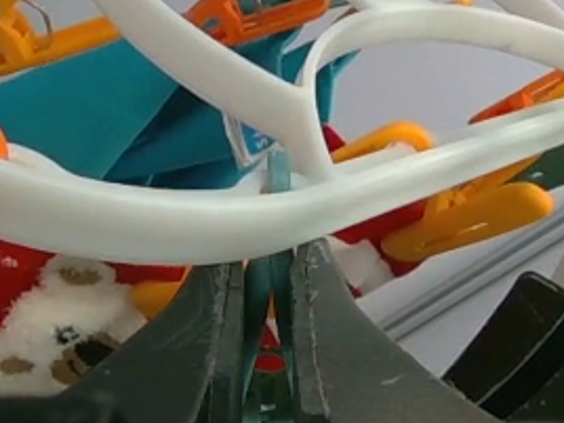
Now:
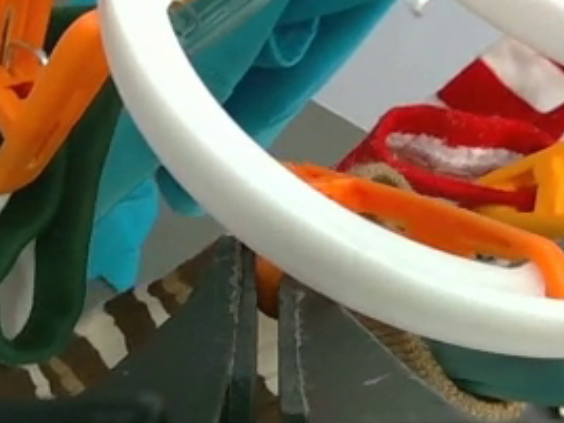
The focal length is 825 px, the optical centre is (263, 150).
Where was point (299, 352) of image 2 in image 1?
on the gripper
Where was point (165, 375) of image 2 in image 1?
on the gripper
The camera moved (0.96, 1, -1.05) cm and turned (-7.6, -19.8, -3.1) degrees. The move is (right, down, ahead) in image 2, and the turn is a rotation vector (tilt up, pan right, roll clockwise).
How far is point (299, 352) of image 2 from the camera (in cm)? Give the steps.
Match in image 1: it moves with the camera, so can't triangulate
Estimated depth ~ 9.3 cm
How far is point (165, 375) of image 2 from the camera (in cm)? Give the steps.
Match in image 1: it moves with the camera, so can't triangulate
Estimated depth ~ 8.5 cm
